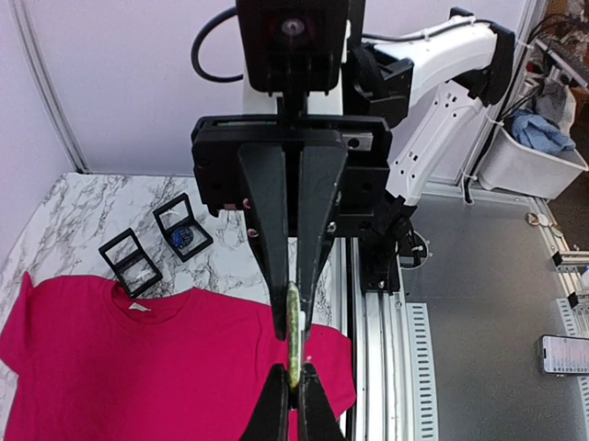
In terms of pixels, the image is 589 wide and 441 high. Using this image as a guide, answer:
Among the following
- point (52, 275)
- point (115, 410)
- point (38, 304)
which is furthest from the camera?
point (52, 275)

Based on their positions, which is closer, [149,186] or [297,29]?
[297,29]

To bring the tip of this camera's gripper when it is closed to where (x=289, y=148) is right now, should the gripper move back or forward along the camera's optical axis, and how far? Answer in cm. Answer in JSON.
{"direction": "forward", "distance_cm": 4.4}

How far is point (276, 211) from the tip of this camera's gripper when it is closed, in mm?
61

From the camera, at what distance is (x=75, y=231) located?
1.834 ft

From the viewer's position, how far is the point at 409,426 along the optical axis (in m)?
0.362

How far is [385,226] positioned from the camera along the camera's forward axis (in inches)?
18.58

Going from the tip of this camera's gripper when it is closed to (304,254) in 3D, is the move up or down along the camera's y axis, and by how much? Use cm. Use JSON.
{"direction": "up", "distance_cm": 3.9}

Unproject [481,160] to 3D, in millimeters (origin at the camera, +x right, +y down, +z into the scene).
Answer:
(437, -128, 625)

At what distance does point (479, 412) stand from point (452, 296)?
0.215 metres

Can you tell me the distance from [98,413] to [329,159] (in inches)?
18.98

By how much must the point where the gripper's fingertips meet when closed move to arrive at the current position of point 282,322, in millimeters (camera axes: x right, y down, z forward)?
(-4, -14, 17)

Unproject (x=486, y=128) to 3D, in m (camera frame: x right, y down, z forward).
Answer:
(0.418, -0.189, 0.569)

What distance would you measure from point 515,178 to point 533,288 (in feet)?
0.954

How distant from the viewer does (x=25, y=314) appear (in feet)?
1.350

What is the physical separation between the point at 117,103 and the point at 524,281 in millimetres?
974

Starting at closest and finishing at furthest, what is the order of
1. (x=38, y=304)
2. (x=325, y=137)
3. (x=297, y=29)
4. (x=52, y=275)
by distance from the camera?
1. (x=297, y=29)
2. (x=325, y=137)
3. (x=38, y=304)
4. (x=52, y=275)

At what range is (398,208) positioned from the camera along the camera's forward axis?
44.8 centimetres

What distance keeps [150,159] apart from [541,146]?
3.177ft

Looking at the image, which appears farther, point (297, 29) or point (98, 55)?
point (98, 55)

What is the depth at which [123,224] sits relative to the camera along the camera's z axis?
57.7cm

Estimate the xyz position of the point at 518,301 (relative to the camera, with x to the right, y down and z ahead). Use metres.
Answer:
(0.446, 0.169, 0.492)

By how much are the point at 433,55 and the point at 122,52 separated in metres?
0.584

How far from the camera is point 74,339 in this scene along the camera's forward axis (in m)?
0.407

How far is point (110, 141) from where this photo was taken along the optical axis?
27.46 inches

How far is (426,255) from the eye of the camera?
562 millimetres
